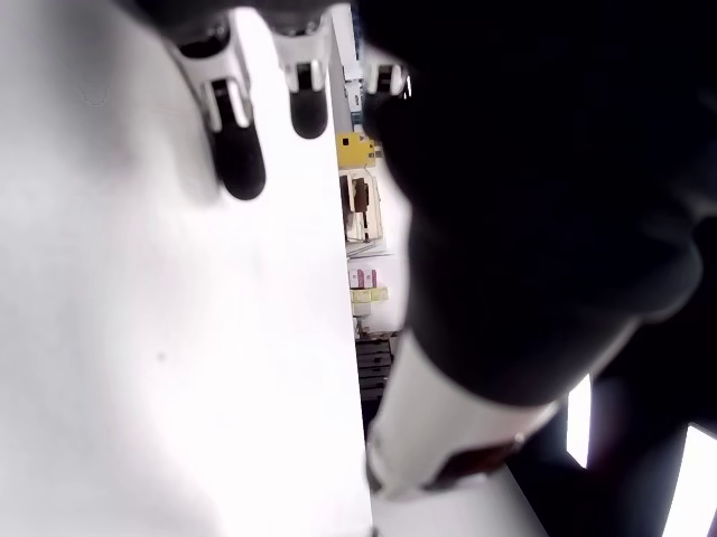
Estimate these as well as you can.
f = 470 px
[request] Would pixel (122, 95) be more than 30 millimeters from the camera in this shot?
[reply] yep
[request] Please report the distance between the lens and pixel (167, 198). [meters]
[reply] around 0.084 meters
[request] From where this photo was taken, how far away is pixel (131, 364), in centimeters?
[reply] around 6.6 centimeters
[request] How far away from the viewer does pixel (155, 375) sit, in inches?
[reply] around 2.9 inches
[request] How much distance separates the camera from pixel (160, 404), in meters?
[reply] around 0.074 meters
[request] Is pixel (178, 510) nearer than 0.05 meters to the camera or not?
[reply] nope
